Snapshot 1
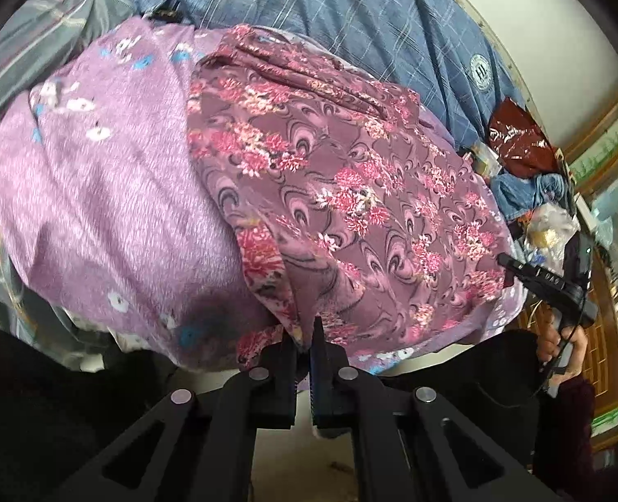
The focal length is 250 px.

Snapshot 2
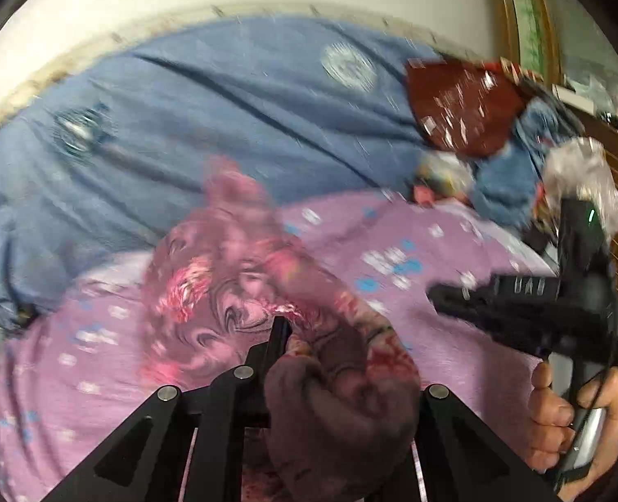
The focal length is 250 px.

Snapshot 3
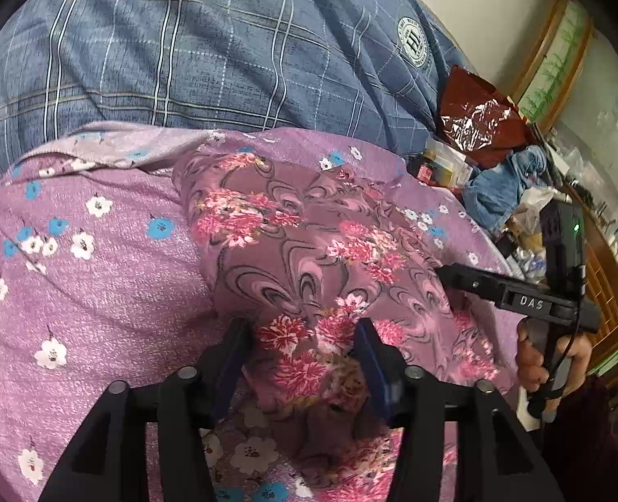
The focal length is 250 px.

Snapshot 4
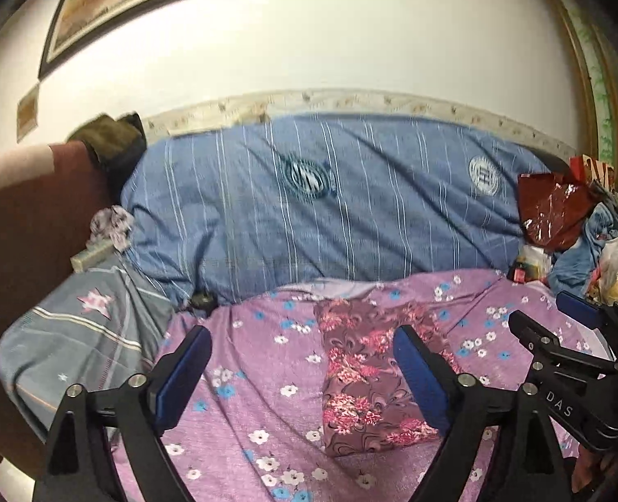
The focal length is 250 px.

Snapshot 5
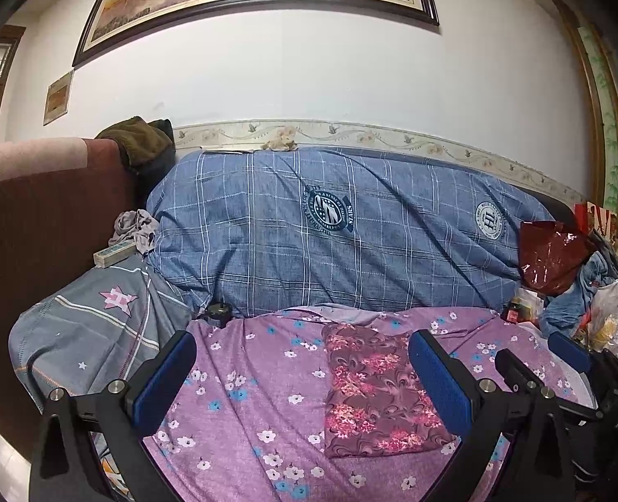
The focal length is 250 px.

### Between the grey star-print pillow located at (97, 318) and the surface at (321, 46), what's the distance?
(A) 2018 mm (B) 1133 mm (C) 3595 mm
B

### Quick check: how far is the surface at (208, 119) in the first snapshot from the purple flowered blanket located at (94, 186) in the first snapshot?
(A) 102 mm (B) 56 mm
A

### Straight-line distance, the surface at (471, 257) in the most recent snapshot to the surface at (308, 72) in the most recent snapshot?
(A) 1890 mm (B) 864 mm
B

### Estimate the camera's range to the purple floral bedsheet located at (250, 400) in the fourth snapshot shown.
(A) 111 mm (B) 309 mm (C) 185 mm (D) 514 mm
B

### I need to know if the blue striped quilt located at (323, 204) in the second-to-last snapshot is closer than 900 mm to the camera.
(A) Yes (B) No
A

